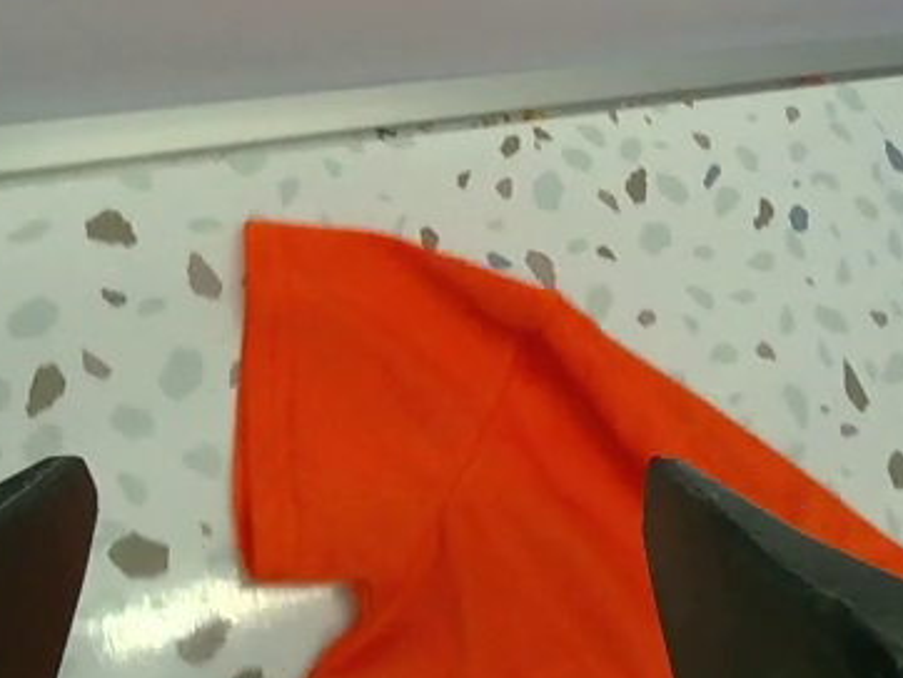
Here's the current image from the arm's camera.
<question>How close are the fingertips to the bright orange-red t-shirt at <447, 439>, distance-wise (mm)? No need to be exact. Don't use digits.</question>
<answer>Two hundred fifty millimetres.</answer>
